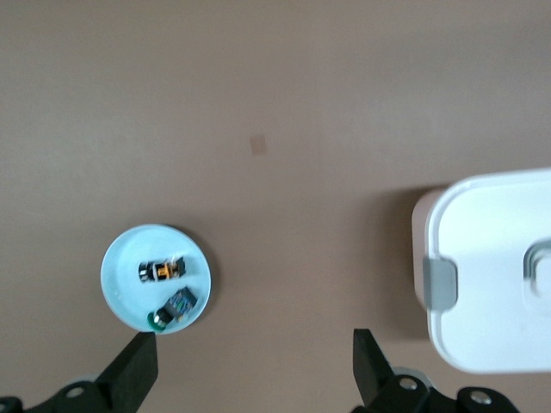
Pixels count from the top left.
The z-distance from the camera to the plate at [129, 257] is 0.565 m.
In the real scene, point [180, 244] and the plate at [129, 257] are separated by 0.094 m, point to point.
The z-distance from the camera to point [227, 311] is 0.567 m.
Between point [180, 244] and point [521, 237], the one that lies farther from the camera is point [180, 244].
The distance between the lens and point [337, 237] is 0.541 m.
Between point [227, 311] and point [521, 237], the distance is 0.433 m.
